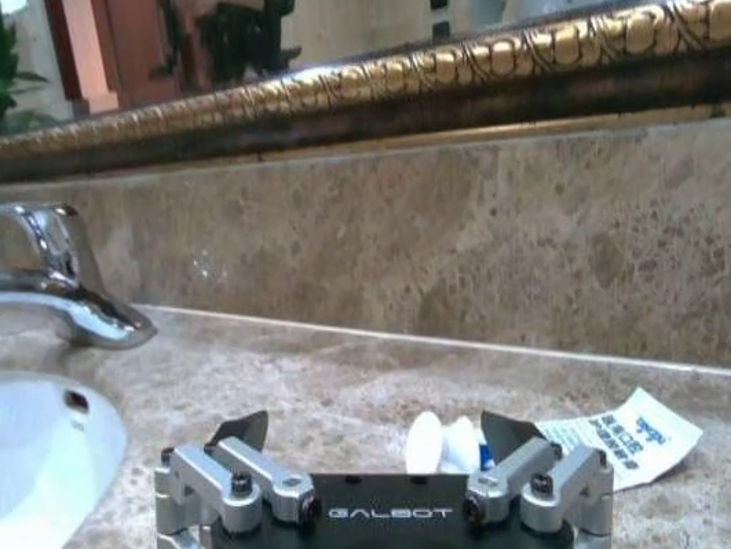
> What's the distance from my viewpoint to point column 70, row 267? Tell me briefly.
Roughly 45.5 centimeters.
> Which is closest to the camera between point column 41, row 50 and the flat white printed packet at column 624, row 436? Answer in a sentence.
The nearer one is the flat white printed packet at column 624, row 436.
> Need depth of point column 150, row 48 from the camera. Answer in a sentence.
I'd say 213.2 centimeters.
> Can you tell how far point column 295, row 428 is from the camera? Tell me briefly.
30.8 centimeters from the camera.
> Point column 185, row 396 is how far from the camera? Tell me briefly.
Depth: 36.3 centimeters.
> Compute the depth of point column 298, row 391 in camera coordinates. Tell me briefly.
About 34.6 centimeters from the camera.
